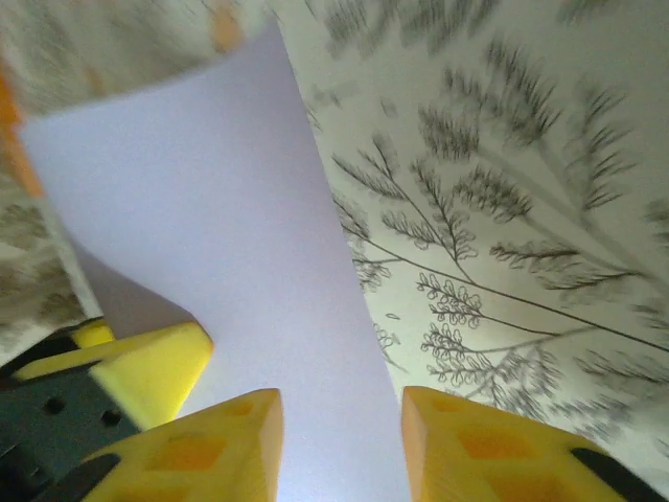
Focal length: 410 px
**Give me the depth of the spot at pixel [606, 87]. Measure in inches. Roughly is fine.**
3 in

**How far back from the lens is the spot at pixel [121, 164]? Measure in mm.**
147 mm

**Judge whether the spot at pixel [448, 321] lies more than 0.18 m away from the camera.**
no

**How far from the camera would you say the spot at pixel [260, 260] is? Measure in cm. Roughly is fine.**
15 cm

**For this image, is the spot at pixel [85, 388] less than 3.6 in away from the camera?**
no

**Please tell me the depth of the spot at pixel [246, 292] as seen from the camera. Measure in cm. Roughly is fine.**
15 cm

